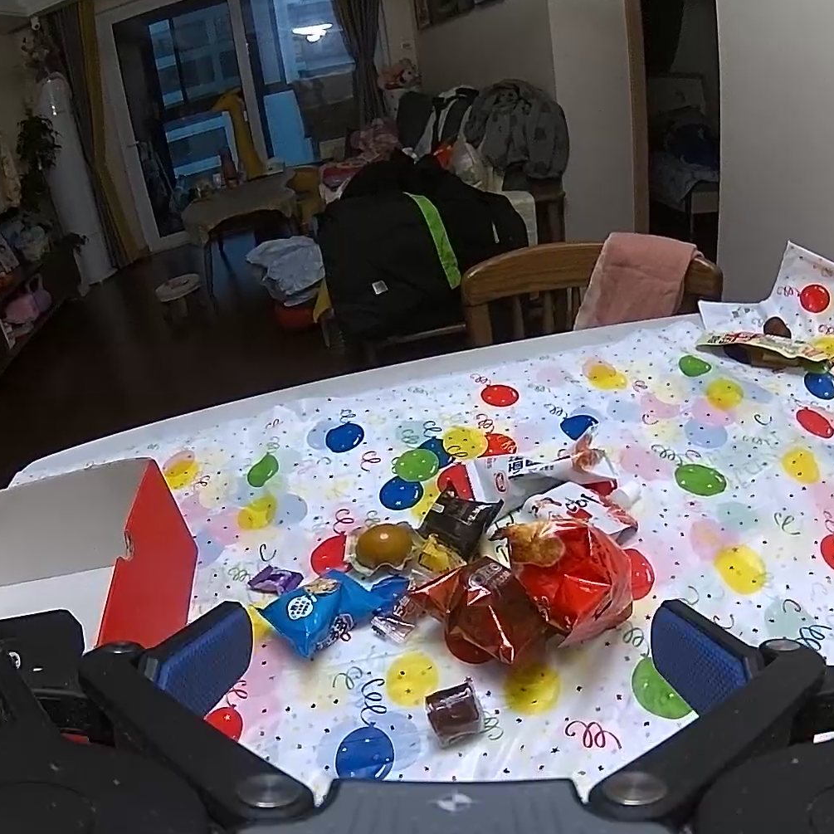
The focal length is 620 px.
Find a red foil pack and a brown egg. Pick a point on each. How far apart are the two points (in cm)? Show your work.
Red foil pack: pixel (572, 566), depth ≈ 36.7 cm
Brown egg: pixel (387, 543), depth ≈ 48.3 cm
Gap in the image plane ≈ 12.3 cm
Depth gap = 48.3 - 36.7 = 11.6 cm
Distance = √(gap in the image plane² + depth gap²) = √(12.3² + 11.6²) = 16.9 cm
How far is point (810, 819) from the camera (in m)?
0.046
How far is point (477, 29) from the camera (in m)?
2.459
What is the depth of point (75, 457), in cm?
69.6
